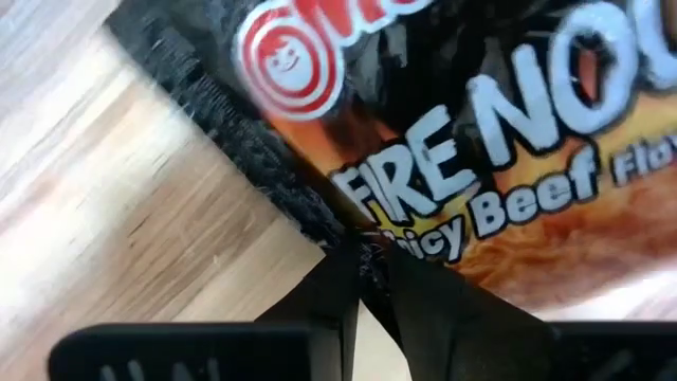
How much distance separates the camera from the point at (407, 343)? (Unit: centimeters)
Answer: 8.6
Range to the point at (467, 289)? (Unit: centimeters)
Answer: 7.0
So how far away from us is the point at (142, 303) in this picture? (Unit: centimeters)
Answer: 9.7
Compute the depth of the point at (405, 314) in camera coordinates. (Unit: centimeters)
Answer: 8.7
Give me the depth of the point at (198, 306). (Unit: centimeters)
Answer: 10.0
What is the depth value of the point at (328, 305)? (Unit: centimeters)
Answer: 6.3
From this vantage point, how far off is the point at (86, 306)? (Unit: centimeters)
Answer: 9.4
